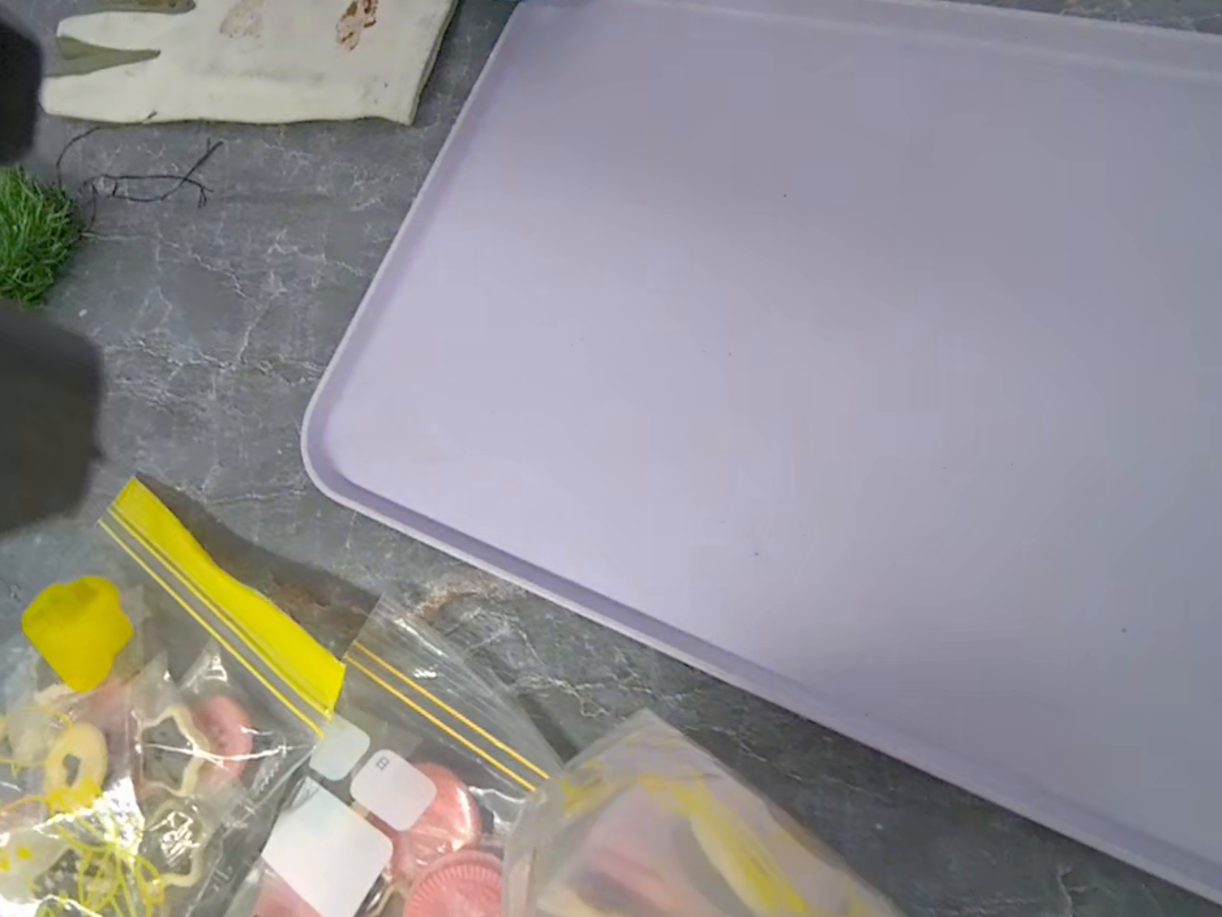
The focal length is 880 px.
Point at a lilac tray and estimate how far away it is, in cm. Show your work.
Pixel: (980, 361)
Edge pixels: (854, 738), (1008, 10)
Size in the image = √((1008 - 854)² + (738 - 10)²) = 744 px
True size ≈ 27.8 cm
Distance from the camera = focal length · true size / size in the image = 880 · 27.8 / 744 = 32.9 cm
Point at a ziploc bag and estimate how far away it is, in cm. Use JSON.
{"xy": [67, 825], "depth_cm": 32.2}
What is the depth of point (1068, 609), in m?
0.280
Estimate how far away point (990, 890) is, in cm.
26.4
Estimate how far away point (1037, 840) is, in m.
0.264
